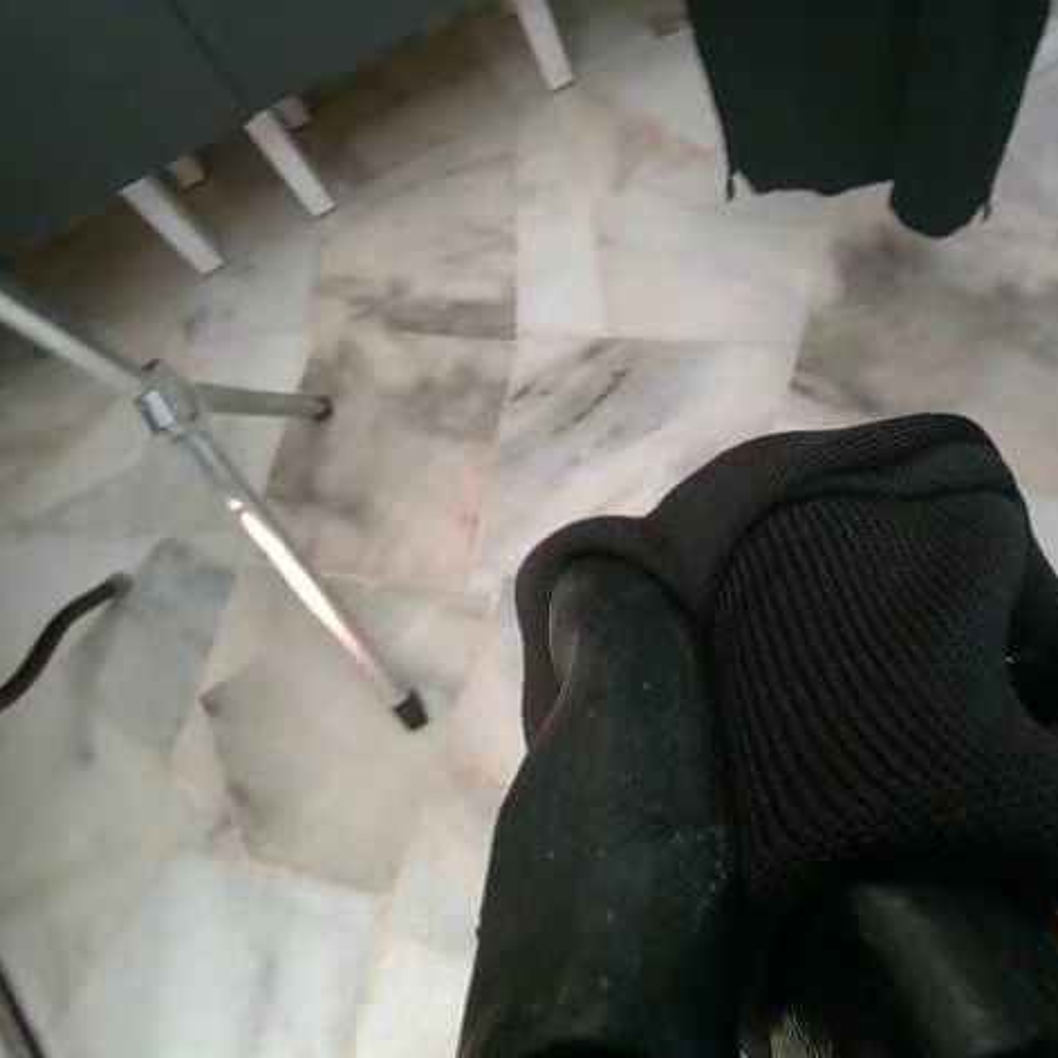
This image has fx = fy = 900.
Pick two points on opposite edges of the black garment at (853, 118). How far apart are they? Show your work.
True size ≈ 24.8 cm
Endpoints: (720, 118), (1014, 118)
Size in the image = 1014 − 720 = 294 px
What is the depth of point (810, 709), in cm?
6.5
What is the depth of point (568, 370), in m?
1.011
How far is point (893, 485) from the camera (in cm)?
8.7
